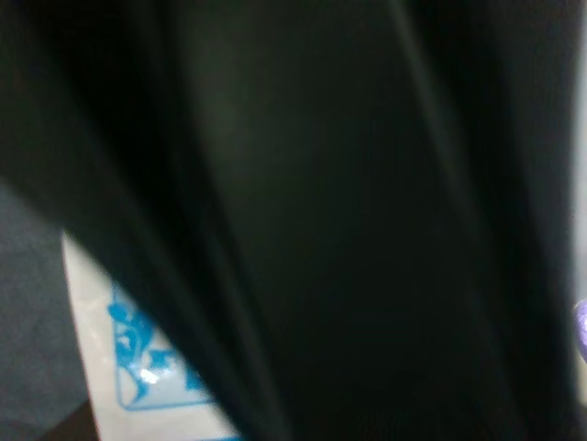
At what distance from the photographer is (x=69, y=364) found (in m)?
0.344

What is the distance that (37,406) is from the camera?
0.326 m

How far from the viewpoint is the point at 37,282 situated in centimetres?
36.1

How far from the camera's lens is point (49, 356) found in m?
0.343

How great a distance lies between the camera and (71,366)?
34.4 cm

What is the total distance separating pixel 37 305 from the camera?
0.355 meters

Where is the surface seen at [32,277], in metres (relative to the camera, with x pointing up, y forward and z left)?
(-0.034, 0.362, 0.168)

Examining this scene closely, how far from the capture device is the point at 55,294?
36.2cm

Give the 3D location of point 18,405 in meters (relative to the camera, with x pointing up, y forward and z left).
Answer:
(-0.106, 0.325, 0.159)

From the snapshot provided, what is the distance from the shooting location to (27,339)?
0.344m

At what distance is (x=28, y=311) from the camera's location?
35.2 cm
